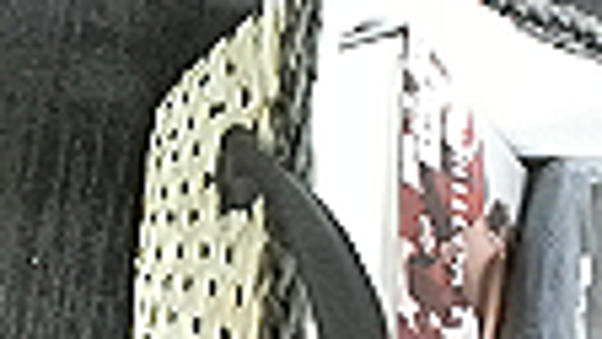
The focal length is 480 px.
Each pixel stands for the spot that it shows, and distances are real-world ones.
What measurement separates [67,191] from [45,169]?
19mm

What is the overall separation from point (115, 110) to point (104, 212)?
0.070m

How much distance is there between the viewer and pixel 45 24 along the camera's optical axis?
293 mm

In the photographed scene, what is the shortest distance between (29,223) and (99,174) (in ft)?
0.177

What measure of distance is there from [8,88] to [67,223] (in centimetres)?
9.2

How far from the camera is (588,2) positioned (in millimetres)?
572

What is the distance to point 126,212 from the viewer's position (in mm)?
319

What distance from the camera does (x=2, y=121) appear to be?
0.916 ft

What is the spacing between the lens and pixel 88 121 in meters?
0.307

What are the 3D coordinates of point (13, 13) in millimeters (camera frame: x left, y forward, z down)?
(178, 283, -97)

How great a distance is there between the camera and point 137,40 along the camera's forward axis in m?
0.324

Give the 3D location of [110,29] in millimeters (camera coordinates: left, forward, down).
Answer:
(128, 315, -94)

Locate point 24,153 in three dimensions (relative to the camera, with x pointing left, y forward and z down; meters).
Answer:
(0.174, 0.285, -0.011)

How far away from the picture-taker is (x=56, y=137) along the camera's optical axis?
29.6 centimetres

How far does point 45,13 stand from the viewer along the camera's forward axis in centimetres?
29.3

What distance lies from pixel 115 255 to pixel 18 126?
0.343 feet

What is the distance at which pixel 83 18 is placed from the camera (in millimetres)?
305
